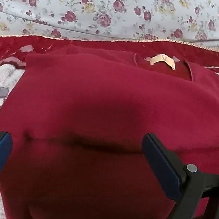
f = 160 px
1. From the camera's point of view, is the surface at (47, 30) more than 20 centimetres away?
yes
2. Give me the range from the camera to the surface at (56, 2). Round it. Don't use digits.
twenty-eight centimetres
3. What depth would a depth sensor at the camera report for the surface at (156, 203)? Round it. Don't use digits.
twelve centimetres
4. Depth check: which is nearer the camera, the surface at (67, 8) or the surface at (100, 83)?
the surface at (100, 83)
5. Let me check the distance from the surface at (56, 2) to the surface at (100, 83). Round it. Don't use digits.
twenty-five centimetres
6. Range to the surface at (188, 123)? Round it. Don't use digits.
eighteen centimetres
7. Q: distance between the surface at (47, 30) and the surface at (67, 8)? Round it. Don't use digits.
seven centimetres
